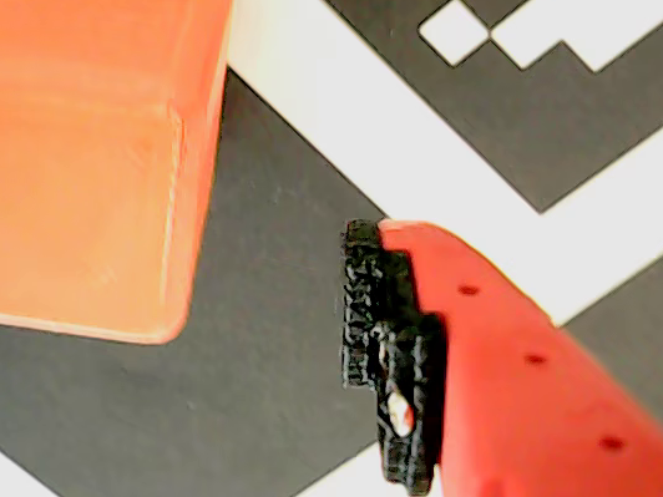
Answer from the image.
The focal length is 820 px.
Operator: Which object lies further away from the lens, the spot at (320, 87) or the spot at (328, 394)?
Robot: The spot at (328, 394)
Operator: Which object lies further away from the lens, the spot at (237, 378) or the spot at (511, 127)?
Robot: The spot at (237, 378)
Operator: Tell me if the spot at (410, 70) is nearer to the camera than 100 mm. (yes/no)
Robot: No
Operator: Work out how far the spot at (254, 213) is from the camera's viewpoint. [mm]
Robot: Around 209 mm
